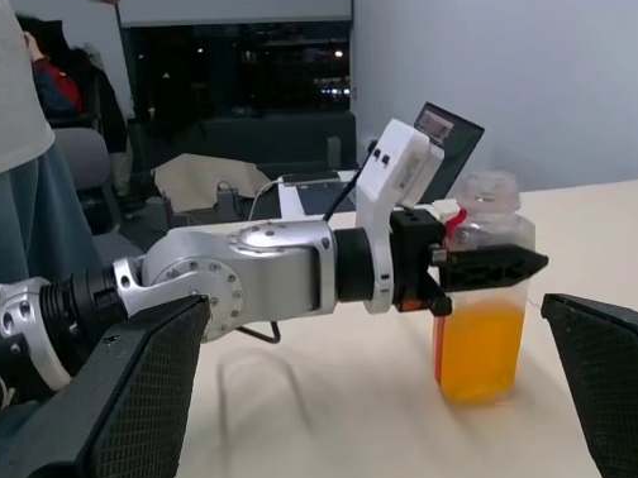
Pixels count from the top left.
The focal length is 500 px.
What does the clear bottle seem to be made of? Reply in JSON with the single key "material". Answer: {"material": "plastic"}
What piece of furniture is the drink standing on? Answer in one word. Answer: Table
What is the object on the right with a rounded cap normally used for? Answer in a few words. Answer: Holding liquids
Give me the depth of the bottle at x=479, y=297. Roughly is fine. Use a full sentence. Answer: From the viewpoint of this photo, the bottle at x=479, y=297 is 33 centimeters away.
